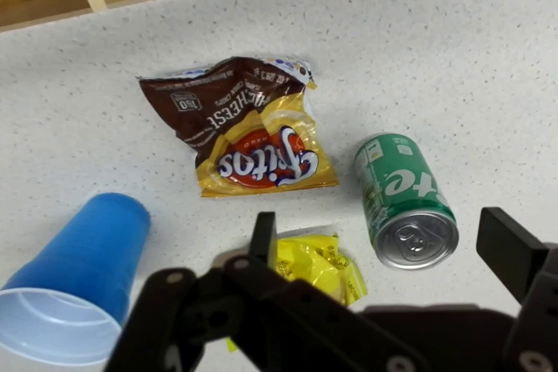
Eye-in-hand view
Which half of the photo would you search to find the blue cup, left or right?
left
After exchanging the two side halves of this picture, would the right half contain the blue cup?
yes
